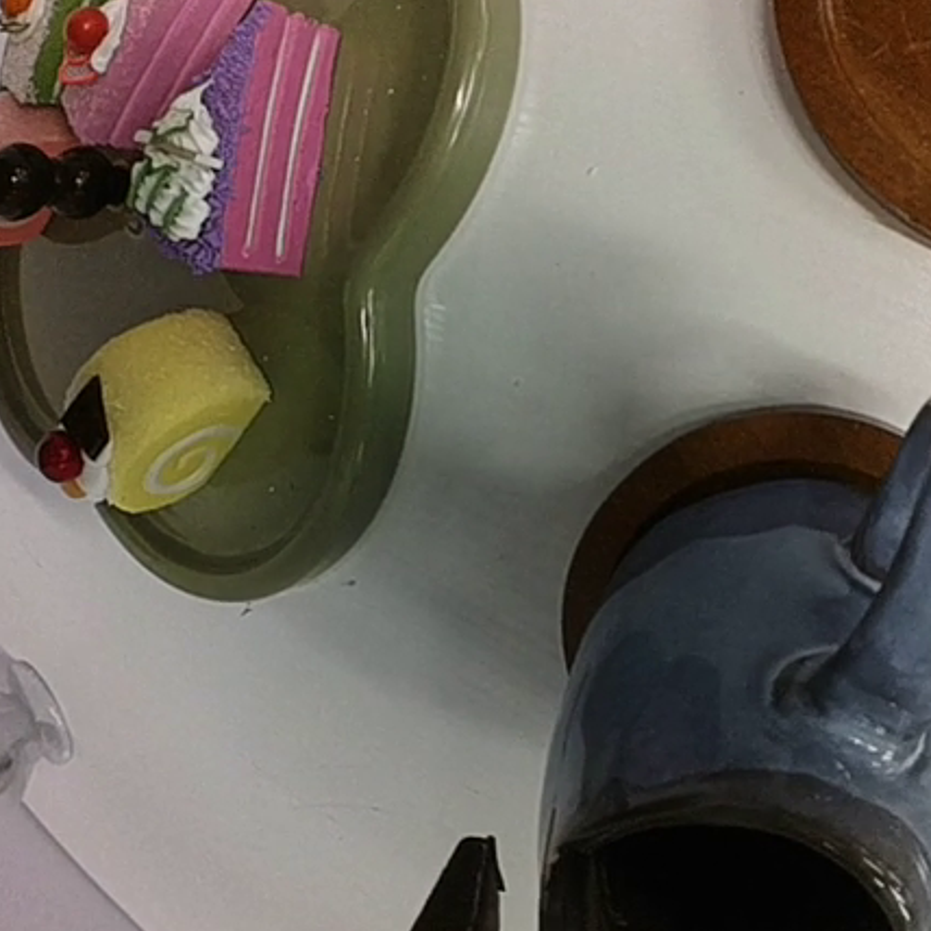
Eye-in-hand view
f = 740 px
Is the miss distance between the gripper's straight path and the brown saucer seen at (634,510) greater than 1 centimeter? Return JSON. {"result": true}
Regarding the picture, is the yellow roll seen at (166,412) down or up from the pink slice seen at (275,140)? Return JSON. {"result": "down"}
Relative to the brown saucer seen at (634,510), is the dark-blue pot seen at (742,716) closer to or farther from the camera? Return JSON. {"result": "closer"}
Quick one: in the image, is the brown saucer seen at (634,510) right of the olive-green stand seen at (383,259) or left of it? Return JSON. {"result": "right"}
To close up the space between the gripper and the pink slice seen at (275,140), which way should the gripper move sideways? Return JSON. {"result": "left"}
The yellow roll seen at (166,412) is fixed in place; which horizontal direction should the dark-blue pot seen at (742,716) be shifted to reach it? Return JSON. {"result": "left"}
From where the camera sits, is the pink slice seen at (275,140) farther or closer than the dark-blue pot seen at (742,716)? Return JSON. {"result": "farther"}
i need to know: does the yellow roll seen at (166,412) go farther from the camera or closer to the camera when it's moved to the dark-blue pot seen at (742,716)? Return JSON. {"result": "closer"}
